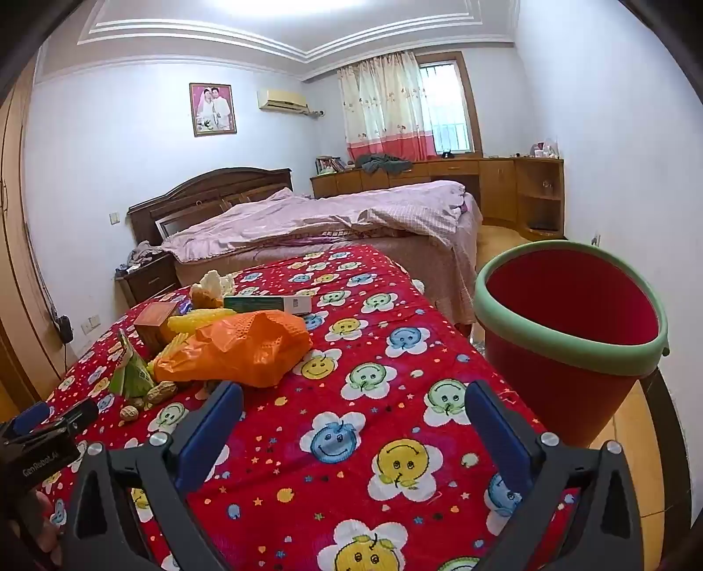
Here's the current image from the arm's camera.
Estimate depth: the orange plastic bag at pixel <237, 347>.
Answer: 174 mm
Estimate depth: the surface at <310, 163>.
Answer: 3510 mm
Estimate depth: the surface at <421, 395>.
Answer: 158 mm
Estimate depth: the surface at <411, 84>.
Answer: 2527 mm
